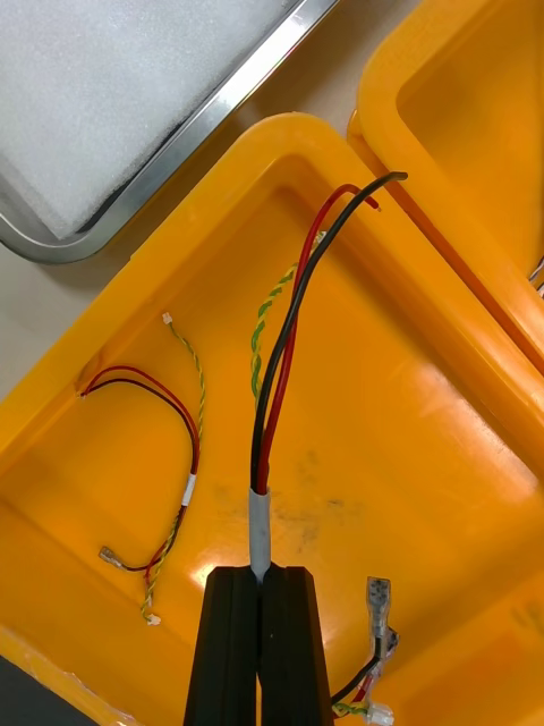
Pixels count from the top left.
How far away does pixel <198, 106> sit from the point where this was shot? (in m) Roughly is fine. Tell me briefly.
Estimated at 0.22 meters.

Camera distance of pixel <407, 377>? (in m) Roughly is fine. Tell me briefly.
That's 0.26 meters.

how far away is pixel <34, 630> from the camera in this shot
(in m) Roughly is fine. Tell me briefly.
Looks like 0.25 meters.

